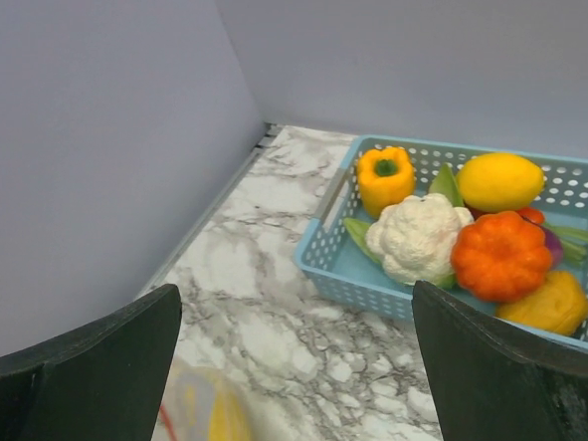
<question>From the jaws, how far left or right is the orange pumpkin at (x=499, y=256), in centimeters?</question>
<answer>Right by 16.9 cm.</answer>
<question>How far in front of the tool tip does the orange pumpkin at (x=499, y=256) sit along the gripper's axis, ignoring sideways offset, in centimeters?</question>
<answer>12.3 cm.</answer>
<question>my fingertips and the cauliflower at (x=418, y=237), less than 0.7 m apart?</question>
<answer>Yep.</answer>
